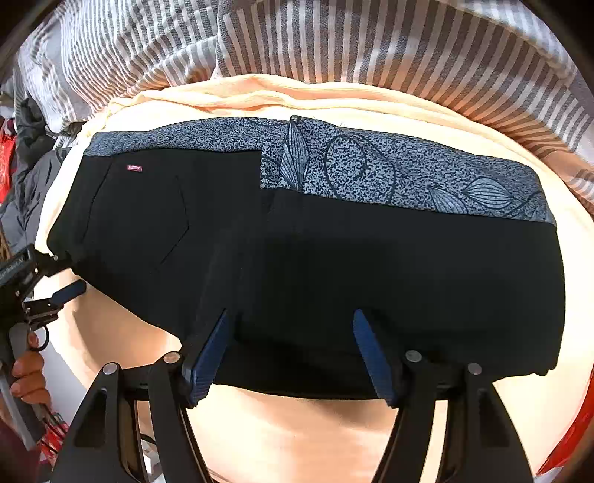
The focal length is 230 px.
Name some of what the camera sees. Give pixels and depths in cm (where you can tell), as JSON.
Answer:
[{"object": "peach sheet", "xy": [334, 427], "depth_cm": 13.0}, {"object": "black pants", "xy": [316, 268]}, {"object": "grey-and-white striped duvet", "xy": [371, 44]}]

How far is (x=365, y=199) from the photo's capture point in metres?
0.13

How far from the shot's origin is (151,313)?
0.566ft

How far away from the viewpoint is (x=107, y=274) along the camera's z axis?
0.18m

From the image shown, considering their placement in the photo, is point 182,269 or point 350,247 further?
point 182,269

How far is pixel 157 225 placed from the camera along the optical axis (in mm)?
182

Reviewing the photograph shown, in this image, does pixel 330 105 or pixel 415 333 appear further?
pixel 330 105

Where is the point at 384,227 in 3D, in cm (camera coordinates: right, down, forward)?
(5.4, -1.7, 12.8)

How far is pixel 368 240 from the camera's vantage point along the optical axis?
12.8 cm

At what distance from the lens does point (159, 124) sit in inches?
9.07

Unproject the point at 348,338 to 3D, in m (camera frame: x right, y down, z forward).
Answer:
(0.031, 0.046, 0.120)

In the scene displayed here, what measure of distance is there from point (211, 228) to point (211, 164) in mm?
62

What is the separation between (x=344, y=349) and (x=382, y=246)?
0.207 ft

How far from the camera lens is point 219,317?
0.315 ft

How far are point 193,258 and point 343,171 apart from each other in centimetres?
12.7

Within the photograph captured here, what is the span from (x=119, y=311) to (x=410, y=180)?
274mm

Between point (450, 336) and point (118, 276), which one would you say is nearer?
point (450, 336)

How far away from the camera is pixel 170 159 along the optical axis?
19.4 centimetres
